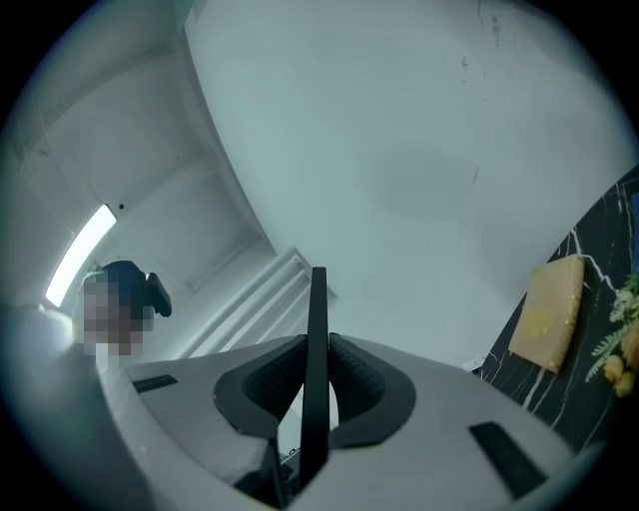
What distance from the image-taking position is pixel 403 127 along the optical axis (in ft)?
0.990

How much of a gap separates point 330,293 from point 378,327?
0.581 meters

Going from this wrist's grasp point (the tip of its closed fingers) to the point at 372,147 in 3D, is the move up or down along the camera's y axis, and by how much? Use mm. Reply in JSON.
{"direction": "up", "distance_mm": 403}

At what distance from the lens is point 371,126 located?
35.3 cm

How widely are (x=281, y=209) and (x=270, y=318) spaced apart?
1075 mm

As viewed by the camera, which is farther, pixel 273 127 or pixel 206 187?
pixel 206 187

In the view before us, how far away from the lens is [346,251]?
34.33 inches

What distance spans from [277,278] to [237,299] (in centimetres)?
40.4

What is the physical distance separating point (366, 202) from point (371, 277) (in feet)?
1.605

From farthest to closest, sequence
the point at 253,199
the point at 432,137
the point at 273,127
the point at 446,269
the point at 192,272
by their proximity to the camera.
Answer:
the point at 192,272 → the point at 253,199 → the point at 273,127 → the point at 446,269 → the point at 432,137

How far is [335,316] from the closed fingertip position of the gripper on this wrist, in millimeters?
1371

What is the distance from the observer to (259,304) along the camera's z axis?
1260 millimetres

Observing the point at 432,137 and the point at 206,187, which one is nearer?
the point at 432,137

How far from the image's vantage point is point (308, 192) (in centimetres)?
74.6

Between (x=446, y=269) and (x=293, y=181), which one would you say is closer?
(x=446, y=269)

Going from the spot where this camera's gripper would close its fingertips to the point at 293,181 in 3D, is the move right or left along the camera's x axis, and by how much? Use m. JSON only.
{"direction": "left", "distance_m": 0.134}

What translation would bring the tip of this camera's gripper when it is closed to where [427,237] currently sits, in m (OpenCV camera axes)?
(0.404, -0.128, 0.372)

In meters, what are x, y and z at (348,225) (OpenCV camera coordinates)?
(0.147, -0.160, 0.723)

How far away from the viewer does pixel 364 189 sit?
53.0cm

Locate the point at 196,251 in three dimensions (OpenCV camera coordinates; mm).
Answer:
(-1672, -90, 1722)

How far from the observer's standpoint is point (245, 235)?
2200mm

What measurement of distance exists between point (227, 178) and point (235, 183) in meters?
0.177

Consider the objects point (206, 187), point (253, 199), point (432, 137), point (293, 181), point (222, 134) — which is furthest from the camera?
point (206, 187)

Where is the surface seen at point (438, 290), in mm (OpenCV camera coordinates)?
(555, 155, 583)

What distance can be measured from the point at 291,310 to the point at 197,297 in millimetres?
1373

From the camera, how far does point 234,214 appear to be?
6.495ft

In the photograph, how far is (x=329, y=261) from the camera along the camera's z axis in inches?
43.40
